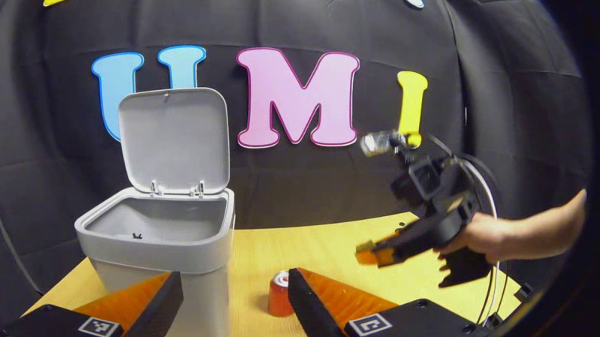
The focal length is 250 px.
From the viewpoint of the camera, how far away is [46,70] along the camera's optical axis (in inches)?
13.04

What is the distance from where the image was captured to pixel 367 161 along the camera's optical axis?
803 mm

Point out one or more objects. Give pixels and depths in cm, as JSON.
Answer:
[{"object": "garbage bin", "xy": [160, 254], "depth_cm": 21.8}, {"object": "pop can", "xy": [278, 293], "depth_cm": 39.4}]

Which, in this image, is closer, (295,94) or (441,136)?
(295,94)

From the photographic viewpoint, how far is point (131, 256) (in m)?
0.212

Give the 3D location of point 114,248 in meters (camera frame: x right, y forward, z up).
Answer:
(-0.207, 0.204, -0.114)

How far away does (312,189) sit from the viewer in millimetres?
780

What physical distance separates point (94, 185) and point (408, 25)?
1262 millimetres

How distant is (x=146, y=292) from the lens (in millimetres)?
94

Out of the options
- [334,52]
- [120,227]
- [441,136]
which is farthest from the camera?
[441,136]

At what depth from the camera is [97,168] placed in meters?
0.522

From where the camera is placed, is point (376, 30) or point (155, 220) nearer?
point (155, 220)

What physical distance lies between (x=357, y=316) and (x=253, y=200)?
2.193 ft

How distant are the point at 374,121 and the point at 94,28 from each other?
0.912 meters

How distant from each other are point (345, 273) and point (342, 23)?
81.0 centimetres

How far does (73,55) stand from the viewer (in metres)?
0.362

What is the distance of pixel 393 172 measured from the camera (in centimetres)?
86.1

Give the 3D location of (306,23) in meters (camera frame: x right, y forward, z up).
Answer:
(0.050, 0.582, 0.469)
